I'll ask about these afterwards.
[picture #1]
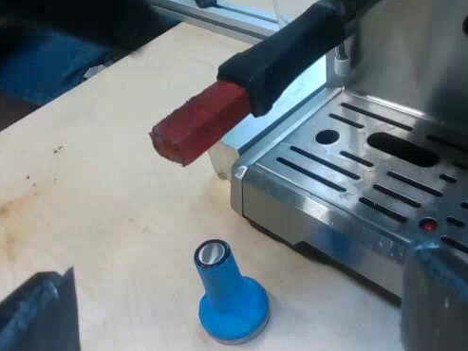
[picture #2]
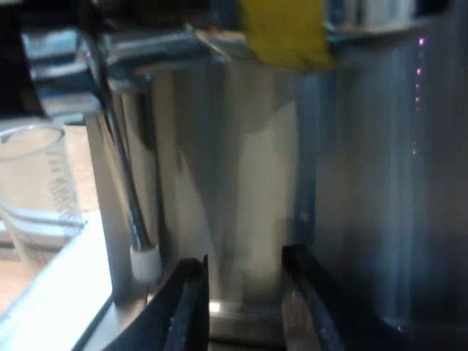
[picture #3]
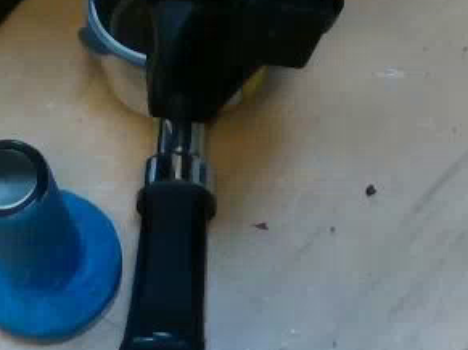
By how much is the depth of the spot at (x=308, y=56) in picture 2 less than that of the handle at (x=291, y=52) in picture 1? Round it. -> 19 cm
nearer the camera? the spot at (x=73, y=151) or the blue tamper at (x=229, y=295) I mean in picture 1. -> the blue tamper at (x=229, y=295)
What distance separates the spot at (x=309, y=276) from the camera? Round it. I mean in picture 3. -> 32 cm
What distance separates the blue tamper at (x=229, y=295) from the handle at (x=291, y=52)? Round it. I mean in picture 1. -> 18 cm
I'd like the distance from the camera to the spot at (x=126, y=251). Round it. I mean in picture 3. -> 32 cm
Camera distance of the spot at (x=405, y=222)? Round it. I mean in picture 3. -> 33 cm
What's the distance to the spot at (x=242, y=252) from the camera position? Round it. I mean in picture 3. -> 32 cm
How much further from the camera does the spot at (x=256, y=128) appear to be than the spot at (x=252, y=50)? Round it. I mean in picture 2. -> 8 cm
